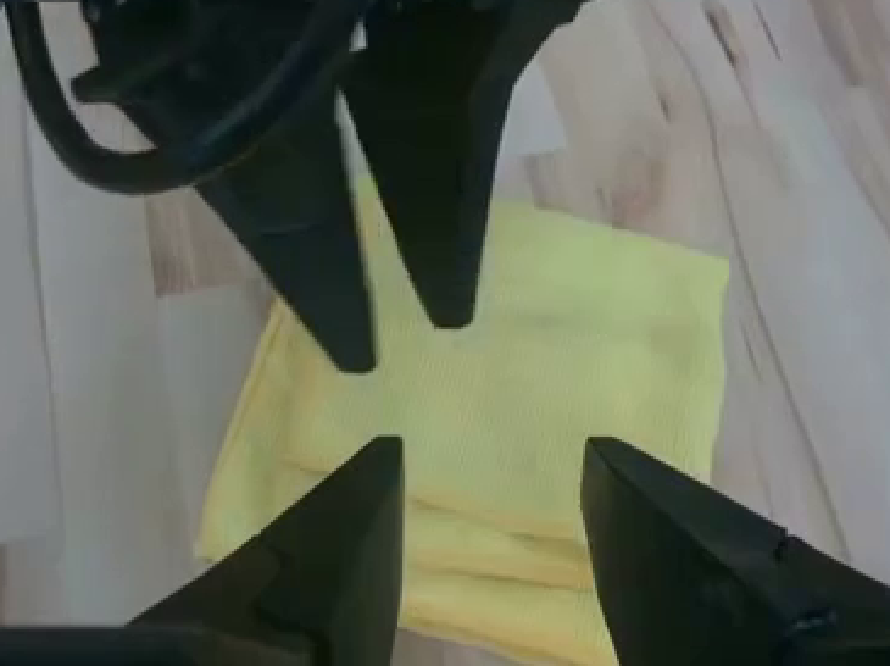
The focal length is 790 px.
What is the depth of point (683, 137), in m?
0.33
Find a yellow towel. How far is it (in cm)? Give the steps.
Pixel: (588, 359)
Edge pixels: (413, 627), (542, 212)
Apparent size = √((542 - 413)² + (627 - 212)²) = 435 px
Real size ≈ 16.2 cm
Depth = focal length · real size / apparent size = 790 · 16.2 / 435 = 29.4 cm
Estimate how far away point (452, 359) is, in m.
0.29
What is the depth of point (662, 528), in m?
0.08
